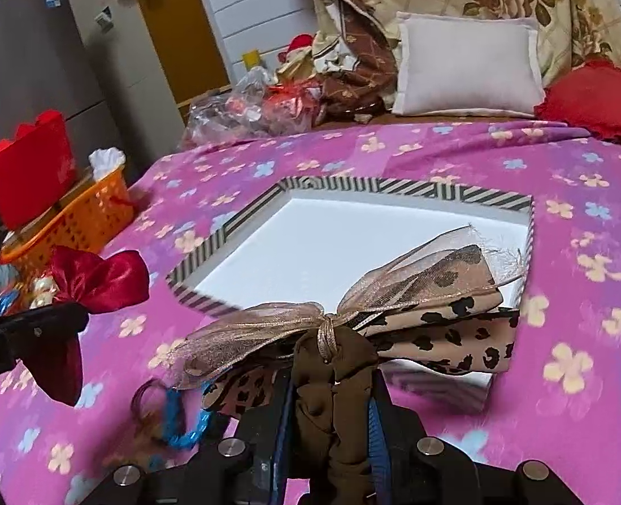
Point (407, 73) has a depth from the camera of 85.2 cm.
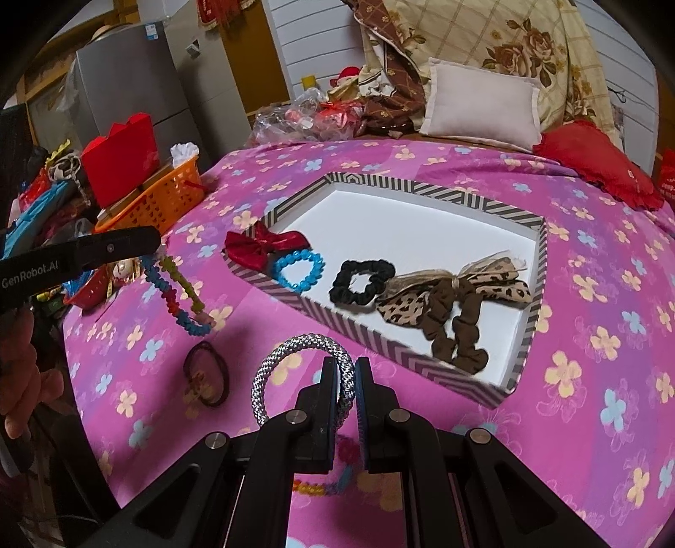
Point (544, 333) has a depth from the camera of 17.8 cm.
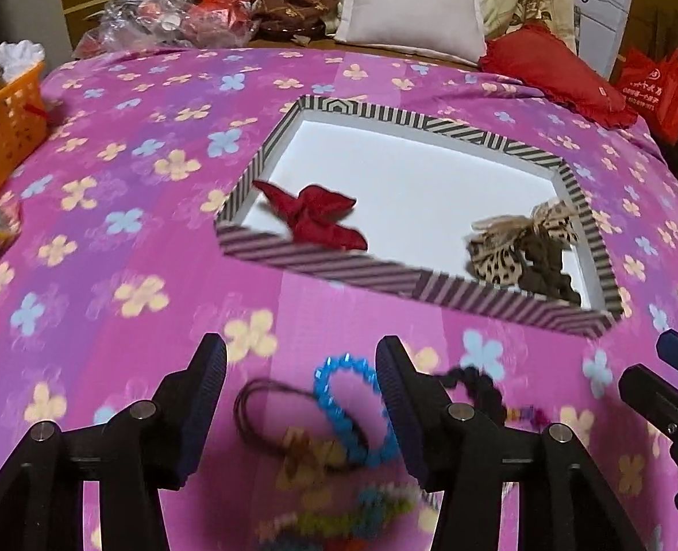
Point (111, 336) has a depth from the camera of 20.7 cm.
